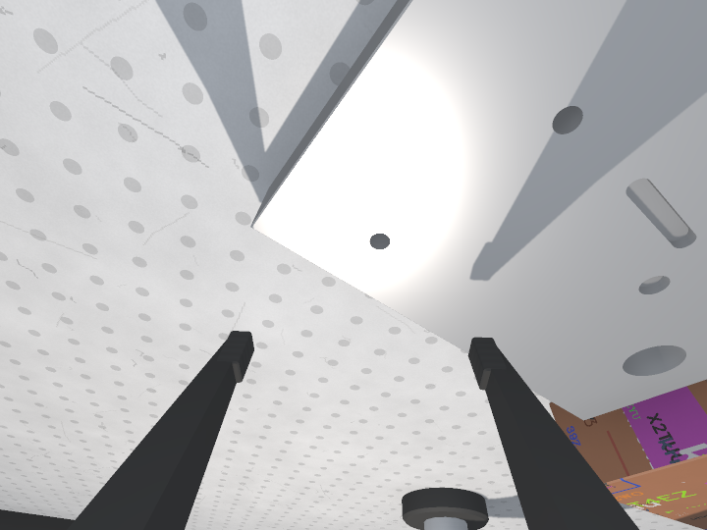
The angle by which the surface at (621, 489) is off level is 0 deg.
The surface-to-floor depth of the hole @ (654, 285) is 0.4 cm.
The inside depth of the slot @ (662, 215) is 0.4 cm.
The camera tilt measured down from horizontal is 48 deg.
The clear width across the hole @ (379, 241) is 0.7 cm.
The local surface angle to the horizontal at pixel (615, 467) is 90 deg.
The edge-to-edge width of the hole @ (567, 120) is 0.7 cm.
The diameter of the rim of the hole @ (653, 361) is 2.4 cm.
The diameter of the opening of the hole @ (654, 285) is 1.0 cm.
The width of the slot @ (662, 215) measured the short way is 0.6 cm.
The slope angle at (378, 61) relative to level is 0 deg.
